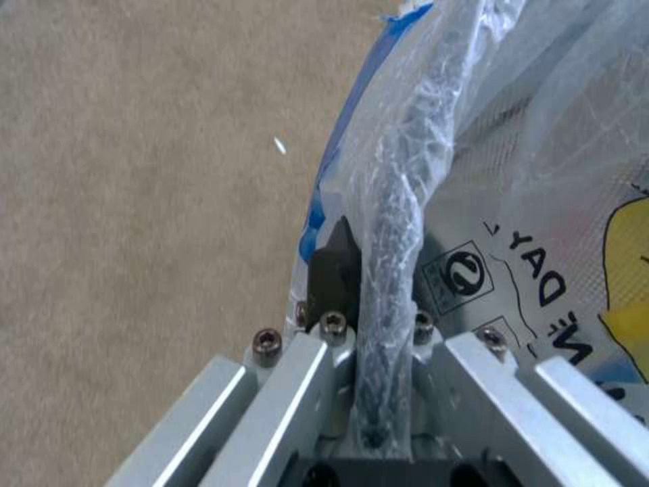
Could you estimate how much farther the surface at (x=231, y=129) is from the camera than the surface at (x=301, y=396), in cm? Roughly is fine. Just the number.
46

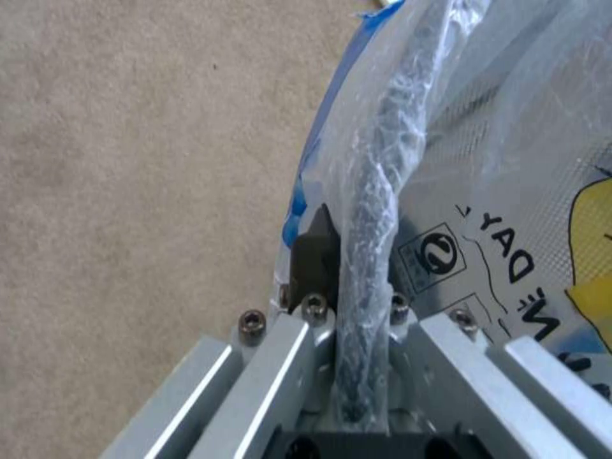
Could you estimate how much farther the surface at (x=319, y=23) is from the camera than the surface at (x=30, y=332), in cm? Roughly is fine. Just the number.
23

